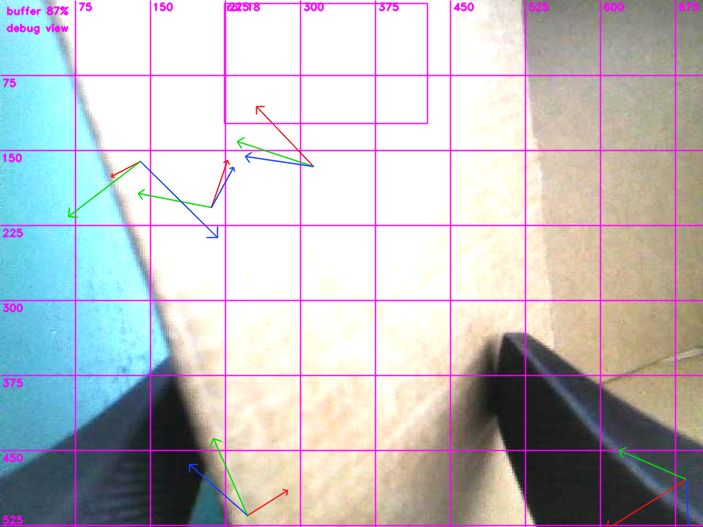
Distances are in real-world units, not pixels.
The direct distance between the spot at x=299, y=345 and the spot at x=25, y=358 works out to 0.301 m.
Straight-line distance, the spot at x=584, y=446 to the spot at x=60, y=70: 0.447 m.
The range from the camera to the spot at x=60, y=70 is 0.415 m.
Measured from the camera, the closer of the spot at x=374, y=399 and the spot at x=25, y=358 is the spot at x=374, y=399.
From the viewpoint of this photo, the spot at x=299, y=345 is 0.077 m away.
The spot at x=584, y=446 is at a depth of 0.080 m.
